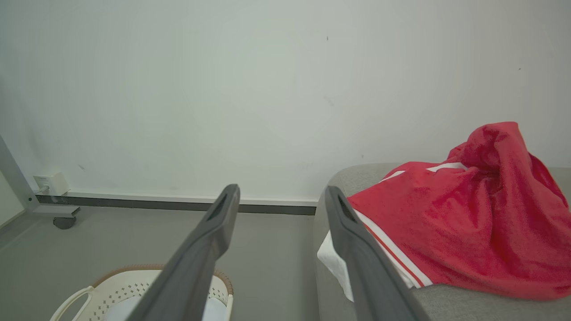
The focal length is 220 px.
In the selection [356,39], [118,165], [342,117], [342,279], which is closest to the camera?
[342,279]

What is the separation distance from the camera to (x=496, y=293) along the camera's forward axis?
200 millimetres

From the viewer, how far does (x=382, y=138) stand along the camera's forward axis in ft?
2.28

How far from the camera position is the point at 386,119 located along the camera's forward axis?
0.66 m

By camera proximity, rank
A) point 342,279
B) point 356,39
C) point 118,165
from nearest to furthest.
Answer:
point 342,279
point 356,39
point 118,165

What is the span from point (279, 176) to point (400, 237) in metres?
0.56

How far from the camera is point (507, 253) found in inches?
7.92

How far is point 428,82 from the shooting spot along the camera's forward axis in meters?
0.60

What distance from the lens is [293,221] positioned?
32.62 inches

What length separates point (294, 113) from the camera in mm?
670

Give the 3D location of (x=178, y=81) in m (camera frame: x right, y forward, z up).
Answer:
(-0.317, 0.644, 0.290)

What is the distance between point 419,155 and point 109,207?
3.953 feet

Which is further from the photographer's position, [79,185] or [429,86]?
[79,185]

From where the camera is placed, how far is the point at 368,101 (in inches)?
25.22

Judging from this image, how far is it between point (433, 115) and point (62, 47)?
1141 millimetres

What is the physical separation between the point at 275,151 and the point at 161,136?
1.276 feet

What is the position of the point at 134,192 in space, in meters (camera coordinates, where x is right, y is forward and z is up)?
(-0.591, 0.849, -0.056)

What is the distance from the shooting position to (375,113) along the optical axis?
65.6 cm

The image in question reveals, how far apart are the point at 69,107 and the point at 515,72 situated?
54.30 inches

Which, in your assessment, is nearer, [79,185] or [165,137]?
[165,137]

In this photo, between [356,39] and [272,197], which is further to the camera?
[272,197]

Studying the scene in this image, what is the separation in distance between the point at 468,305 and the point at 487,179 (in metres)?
0.15

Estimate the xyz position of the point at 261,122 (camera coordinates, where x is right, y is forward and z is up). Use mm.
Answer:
(-73, 690, 177)
